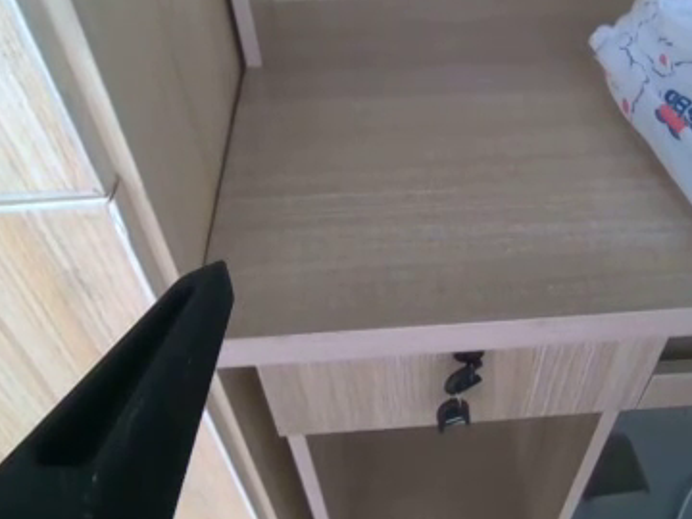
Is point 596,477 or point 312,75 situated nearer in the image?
point 312,75

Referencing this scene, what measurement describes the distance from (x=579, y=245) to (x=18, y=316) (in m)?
0.360

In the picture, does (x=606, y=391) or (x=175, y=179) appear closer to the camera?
(x=175, y=179)

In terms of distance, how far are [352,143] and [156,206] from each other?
217mm

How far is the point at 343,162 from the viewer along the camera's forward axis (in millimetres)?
514

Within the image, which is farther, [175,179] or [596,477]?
[596,477]

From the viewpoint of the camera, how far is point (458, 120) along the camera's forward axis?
0.543 meters

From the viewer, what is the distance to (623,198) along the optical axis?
18.10 inches

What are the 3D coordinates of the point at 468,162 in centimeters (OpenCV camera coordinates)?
(9.9, -7.7, 50.3)

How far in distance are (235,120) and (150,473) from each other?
49.9cm

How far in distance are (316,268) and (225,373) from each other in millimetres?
102

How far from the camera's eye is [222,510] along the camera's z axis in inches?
22.87

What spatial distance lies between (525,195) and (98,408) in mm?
421

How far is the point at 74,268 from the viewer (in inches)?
13.88

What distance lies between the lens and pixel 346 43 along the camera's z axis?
2.101 feet

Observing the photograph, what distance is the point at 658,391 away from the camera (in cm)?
48.7

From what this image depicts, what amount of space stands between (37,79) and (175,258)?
13.2 centimetres

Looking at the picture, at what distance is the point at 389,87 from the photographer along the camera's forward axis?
584 mm

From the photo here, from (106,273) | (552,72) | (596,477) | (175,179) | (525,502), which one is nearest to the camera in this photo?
(106,273)

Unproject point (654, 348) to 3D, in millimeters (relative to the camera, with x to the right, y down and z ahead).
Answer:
(229, 66, 437)

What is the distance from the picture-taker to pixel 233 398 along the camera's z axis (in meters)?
0.470

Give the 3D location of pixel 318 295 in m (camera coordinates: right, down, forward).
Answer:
(-0.017, 0.025, 0.418)

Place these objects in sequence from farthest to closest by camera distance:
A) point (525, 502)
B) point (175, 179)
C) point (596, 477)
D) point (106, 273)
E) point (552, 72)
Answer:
point (596, 477), point (525, 502), point (552, 72), point (175, 179), point (106, 273)
